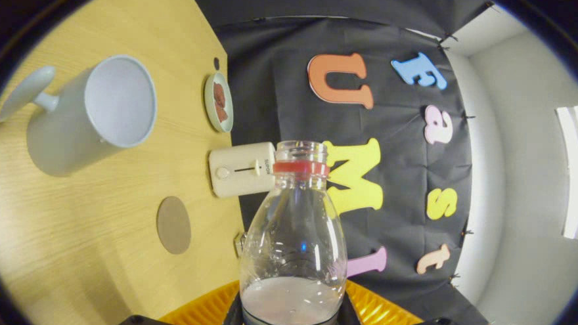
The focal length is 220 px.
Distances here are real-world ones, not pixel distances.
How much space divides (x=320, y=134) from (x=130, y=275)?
2.694 ft

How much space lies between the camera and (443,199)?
99.3 centimetres

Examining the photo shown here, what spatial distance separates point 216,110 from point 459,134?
4.311 ft

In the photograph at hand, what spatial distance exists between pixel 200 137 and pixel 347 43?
2.950 ft

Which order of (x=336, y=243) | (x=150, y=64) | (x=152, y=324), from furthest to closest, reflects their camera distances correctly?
(x=150, y=64), (x=336, y=243), (x=152, y=324)

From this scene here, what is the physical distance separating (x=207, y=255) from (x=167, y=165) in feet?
0.704

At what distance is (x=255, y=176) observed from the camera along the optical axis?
18.50 inches

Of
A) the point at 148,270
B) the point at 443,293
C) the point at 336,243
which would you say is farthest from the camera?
the point at 443,293

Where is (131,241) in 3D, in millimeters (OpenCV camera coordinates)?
(-180, 91, 178)

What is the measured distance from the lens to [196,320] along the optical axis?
0.225 feet

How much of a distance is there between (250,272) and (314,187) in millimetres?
60

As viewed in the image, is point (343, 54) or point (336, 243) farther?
point (343, 54)

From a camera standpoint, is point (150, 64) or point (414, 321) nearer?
point (414, 321)

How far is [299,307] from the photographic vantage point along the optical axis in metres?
0.080

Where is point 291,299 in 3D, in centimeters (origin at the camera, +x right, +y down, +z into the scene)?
(0.1, 7.3, 8.2)

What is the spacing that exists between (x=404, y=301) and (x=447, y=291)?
36.2cm

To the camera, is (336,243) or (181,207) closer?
(336,243)

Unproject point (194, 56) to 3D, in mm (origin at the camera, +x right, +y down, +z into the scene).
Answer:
(-244, -335, 462)

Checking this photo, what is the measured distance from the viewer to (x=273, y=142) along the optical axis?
0.839m

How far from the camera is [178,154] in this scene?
35.5cm

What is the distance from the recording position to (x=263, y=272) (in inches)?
3.56

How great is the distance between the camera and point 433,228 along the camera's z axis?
3.231 feet

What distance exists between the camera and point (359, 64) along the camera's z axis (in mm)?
903
